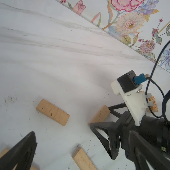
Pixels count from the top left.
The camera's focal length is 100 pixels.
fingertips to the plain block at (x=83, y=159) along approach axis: 5.3 cm
